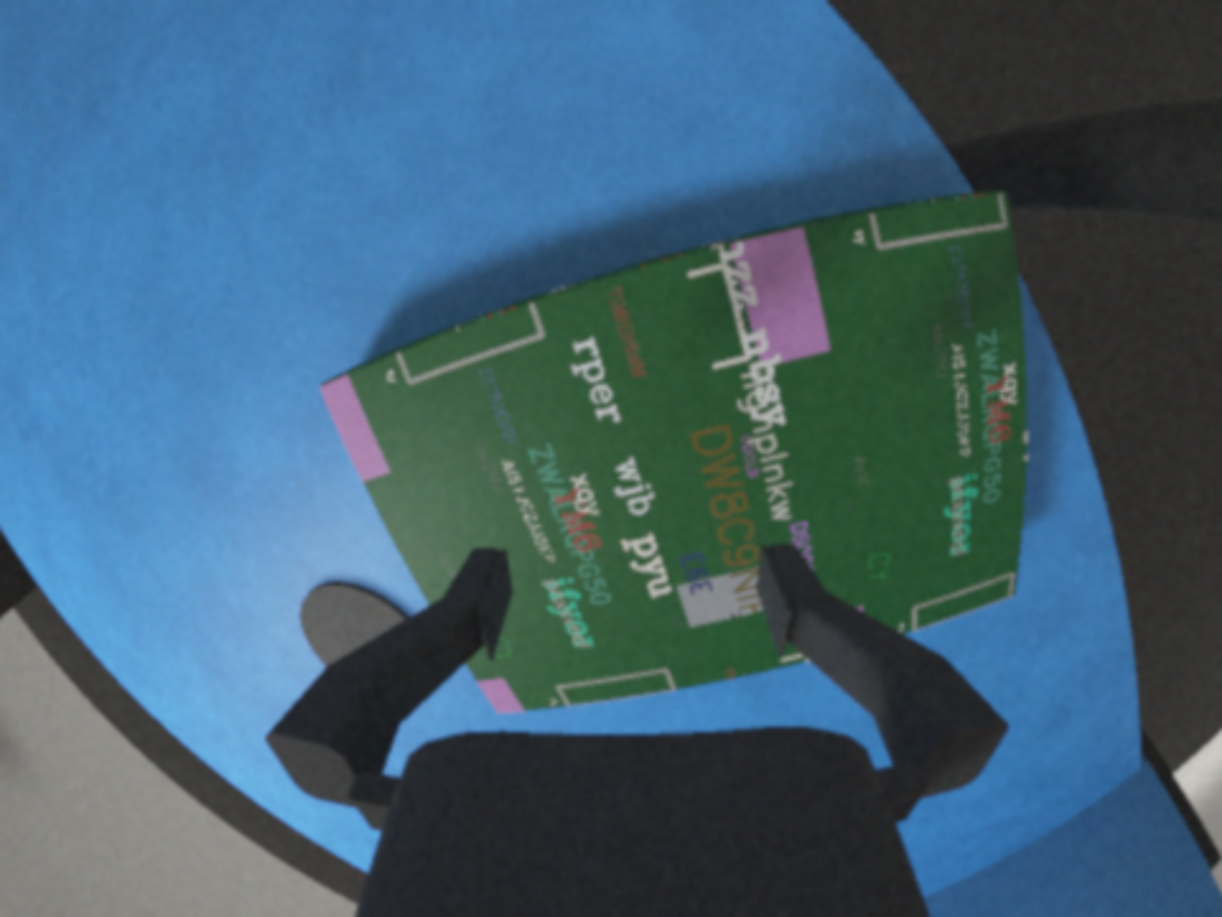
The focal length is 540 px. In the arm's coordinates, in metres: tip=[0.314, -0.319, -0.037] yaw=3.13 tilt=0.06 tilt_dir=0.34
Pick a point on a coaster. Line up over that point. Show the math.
Coaster: at (344, 617)
Going straight down, the gripper lands at: (642, 472)
Offset right in the picture ≈ -0.162 m
Offset up in the picture ≈ -0.101 m
Picture right, in the arm's axes = (cos(yaw), sin(yaw)) = (cos(3.13), sin(3.13)) = (-1.000, 0.012)
Picture up, in the arm's axes = (-sin(yaw), cos(yaw)) = (-0.012, -1.000)
Move = offset right · picture right + offset up · picture up = -0.162 · (-1.000, 0.012) + (-0.101) · (-0.012, -1.000) = (0.163, 0.099) m
Target = tip + move = (0.314, -0.319) + (0.163, 0.099) = (0.477, -0.220) m
Distance to move = √(0.163² + 0.099²) = 0.191 m
Lined up before the move (within 0.02 m)? 0.191 ≥ 0.02, so no
